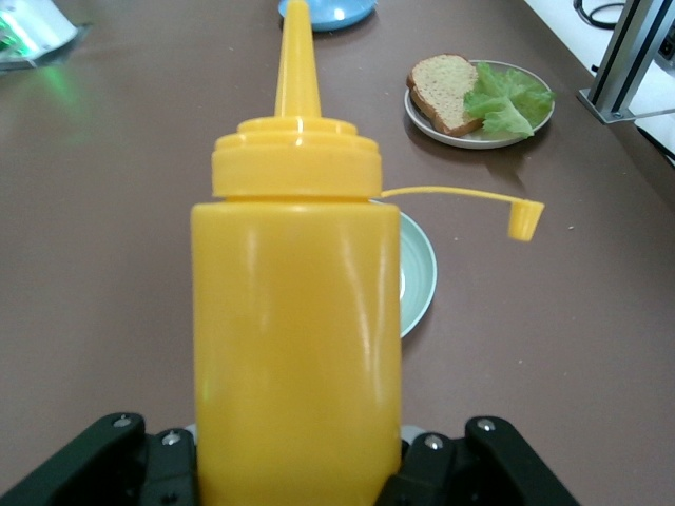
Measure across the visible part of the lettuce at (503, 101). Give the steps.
Actual span ~ 10.0 cm
Opposite edges: (473, 89), (544, 118)
Apparent span = sqrt((544 - 473)**2 + (118 - 89)**2) = 77 px
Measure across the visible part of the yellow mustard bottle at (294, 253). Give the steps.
Actual span ~ 4.4 cm
Opposite edges: (193, 254), (398, 252)
Apparent span = sqrt((398 - 193)**2 + (254 - 252)**2) = 205 px
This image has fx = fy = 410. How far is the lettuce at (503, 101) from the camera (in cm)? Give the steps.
Depth = focal length * actual span / apparent span = 410 * 10.0 / 77 = 53.2 cm
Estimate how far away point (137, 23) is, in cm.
91.1
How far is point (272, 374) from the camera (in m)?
0.081
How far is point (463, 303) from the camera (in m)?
0.403
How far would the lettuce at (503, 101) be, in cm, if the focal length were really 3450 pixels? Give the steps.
Depth = focal length * actual span / apparent span = 3450 * 10.0 / 77 = 448.1 cm
